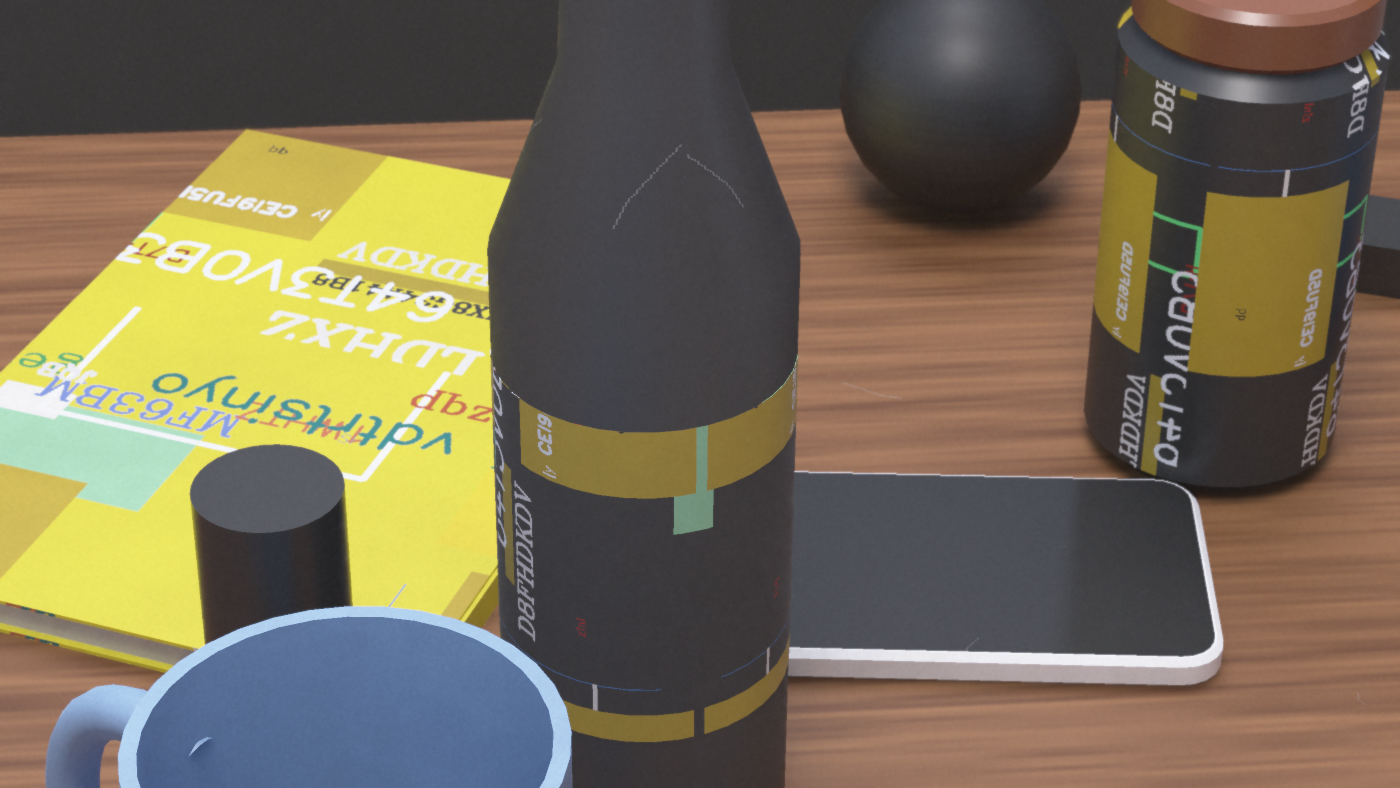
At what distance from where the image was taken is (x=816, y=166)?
90.3 cm

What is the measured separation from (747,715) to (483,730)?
0.295 feet

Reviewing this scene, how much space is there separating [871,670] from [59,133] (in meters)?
0.637

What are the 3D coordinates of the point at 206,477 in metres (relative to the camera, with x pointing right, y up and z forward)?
(-0.100, -0.017, 0.632)

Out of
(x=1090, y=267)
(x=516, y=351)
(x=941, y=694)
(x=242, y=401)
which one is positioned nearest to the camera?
(x=516, y=351)

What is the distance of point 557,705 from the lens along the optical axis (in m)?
0.531

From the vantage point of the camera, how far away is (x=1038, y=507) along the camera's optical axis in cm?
74.8

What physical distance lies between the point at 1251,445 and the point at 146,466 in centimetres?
26.8

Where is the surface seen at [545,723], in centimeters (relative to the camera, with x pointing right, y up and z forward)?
(-2.6, -5.6, 53.5)

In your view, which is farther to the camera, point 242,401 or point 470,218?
point 470,218

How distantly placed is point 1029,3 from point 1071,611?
209 millimetres

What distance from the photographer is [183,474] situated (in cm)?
75.5

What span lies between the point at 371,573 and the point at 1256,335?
0.215 meters

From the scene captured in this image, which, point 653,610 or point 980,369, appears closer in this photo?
point 653,610

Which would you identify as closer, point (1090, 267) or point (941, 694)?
point (941, 694)

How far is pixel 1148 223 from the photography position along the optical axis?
0.731 meters

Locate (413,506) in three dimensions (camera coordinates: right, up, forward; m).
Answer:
(-0.068, -0.027, 0.744)

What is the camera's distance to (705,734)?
0.628 metres

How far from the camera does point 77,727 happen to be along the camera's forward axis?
560mm

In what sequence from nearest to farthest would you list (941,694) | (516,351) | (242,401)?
(516,351) → (941,694) → (242,401)

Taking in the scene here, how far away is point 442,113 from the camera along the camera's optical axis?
4.111ft

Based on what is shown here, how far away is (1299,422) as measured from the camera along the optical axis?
2.478 feet

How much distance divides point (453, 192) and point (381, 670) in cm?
32.9
